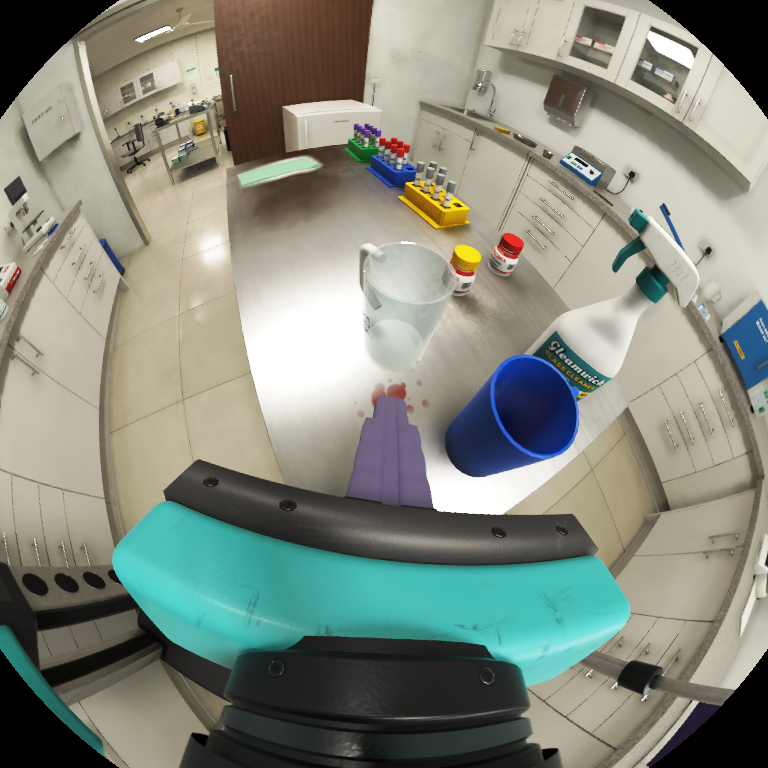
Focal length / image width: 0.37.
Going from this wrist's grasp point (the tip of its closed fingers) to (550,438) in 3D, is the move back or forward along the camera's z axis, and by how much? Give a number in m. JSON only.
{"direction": "forward", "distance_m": 0.020}

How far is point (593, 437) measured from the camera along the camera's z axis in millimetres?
335

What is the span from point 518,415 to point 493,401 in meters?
0.117

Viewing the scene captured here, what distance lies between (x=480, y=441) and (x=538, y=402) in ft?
0.277

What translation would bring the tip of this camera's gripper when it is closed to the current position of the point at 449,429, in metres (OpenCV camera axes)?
(0.070, 0.030, 0.099)

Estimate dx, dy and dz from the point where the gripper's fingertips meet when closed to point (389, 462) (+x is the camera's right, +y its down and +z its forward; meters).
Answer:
(-0.001, 0.013, -0.089)

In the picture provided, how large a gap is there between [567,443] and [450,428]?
13.6 cm

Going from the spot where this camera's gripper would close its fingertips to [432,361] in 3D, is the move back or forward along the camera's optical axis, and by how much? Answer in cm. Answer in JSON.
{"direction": "forward", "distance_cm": 15.3}

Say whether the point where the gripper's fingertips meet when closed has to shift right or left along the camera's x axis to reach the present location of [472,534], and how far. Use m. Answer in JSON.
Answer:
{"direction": "right", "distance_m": 0.020}

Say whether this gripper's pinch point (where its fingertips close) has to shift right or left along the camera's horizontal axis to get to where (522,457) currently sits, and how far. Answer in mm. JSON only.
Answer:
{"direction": "right", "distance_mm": 101}

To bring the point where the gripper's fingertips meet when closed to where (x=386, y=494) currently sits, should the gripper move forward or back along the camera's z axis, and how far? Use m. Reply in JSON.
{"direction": "back", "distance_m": 0.111}

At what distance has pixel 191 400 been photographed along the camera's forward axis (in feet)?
3.797

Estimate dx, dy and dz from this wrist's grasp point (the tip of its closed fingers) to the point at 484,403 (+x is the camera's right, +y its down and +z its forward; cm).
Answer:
(7.5, -0.6, 0.2)

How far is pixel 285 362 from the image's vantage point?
339 mm

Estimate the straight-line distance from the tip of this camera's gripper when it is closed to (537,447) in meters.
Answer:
0.156

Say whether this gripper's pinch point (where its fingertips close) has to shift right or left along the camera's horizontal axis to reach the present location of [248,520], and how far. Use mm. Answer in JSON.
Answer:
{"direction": "left", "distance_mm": 37}

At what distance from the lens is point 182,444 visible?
41.82 inches

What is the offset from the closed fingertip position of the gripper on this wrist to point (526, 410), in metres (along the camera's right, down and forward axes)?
(0.148, 0.008, 0.066)

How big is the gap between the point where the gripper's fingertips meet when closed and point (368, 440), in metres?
0.075

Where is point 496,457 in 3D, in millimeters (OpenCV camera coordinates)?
(94, 61, 216)
